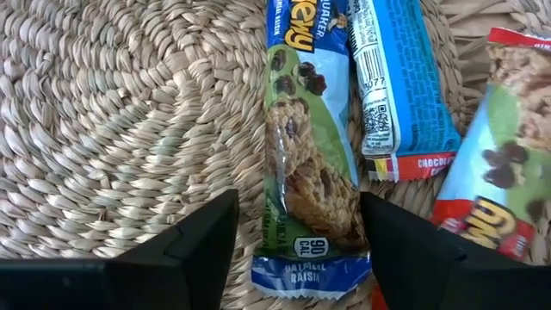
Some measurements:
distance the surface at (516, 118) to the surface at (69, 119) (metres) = 0.178
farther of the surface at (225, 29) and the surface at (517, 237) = surface at (225, 29)
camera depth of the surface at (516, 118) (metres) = 0.098
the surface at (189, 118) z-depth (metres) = 0.121
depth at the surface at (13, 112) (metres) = 0.120
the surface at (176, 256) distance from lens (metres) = 0.059
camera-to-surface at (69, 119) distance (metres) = 0.121
